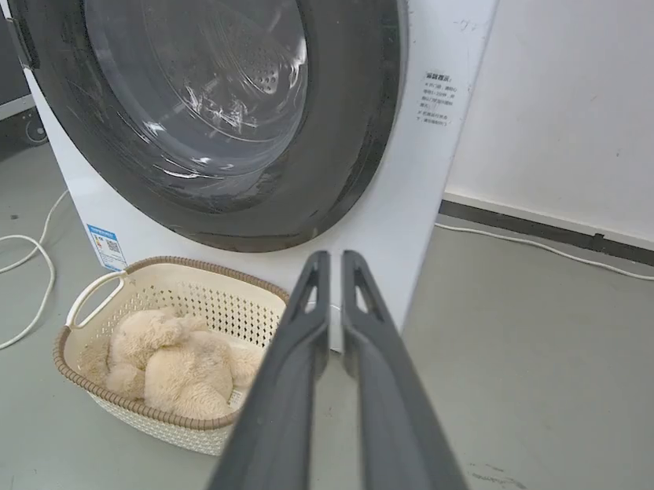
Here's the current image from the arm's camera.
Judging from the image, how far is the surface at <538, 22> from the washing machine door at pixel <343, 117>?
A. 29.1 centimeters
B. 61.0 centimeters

B

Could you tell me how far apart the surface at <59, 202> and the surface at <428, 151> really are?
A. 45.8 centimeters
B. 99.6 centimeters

B

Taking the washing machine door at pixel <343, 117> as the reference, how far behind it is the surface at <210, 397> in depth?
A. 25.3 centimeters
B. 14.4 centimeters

B

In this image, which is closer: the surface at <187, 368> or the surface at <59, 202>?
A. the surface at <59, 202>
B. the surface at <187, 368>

B

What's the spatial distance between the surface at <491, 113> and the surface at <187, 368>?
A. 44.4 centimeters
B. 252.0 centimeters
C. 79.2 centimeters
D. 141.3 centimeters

C

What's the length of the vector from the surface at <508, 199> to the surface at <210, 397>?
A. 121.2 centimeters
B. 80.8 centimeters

B

